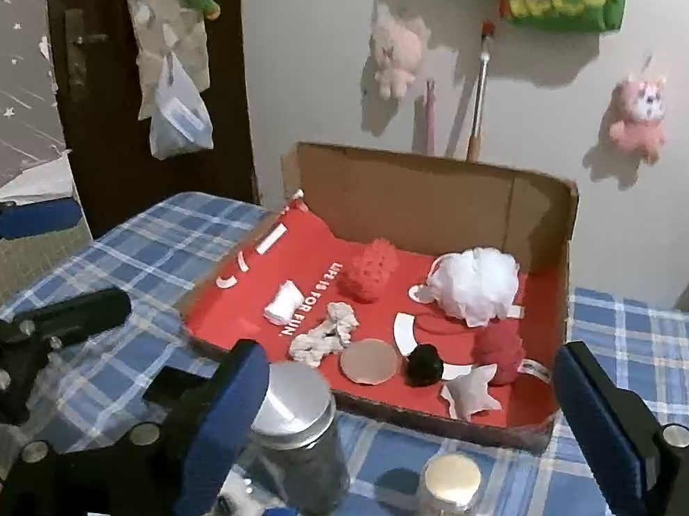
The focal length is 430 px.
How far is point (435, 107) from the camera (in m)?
1.35
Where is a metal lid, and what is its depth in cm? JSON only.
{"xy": [298, 411], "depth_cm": 21.8}
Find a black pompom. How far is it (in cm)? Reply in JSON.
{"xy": [424, 364], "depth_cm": 37.1}
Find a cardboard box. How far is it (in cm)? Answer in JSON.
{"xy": [432, 204], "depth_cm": 52.6}
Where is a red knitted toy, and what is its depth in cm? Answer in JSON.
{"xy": [498, 342], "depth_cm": 39.1}
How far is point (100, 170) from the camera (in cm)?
100.3
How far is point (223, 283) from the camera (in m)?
0.44
